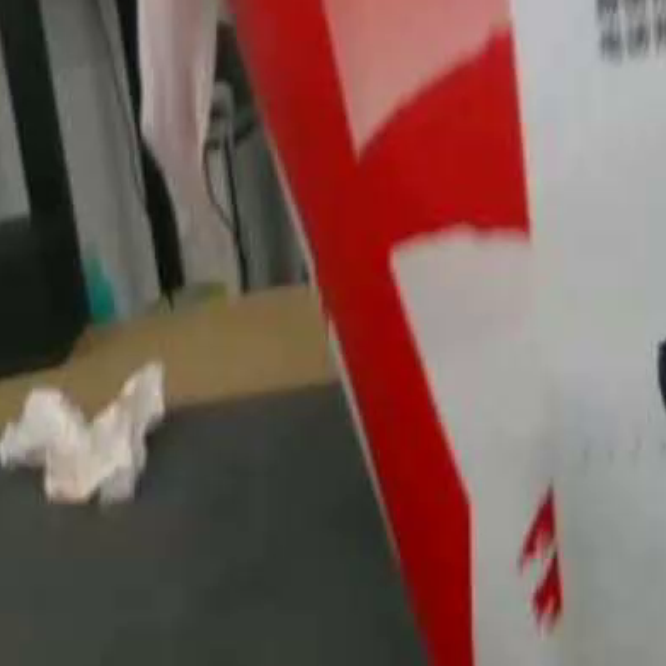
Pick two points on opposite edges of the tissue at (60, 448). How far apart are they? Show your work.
True span ≈ 10.0 cm
Edges: (1, 462), (157, 427)
Span in pixels = √((157 - 1)² + (462 - 427)²) = 160 px
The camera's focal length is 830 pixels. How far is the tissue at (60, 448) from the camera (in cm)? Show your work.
Depth = focal length · true span / span in pixels = 830 · 10.0 / 160 = 51.9 cm
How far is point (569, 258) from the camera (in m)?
0.165
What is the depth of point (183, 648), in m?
0.348
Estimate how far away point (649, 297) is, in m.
0.162
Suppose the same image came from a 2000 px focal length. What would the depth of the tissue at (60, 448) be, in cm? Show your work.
Depth = focal length · true span / span in pixels = 2000 · 10.0 / 160 = 125.0 cm
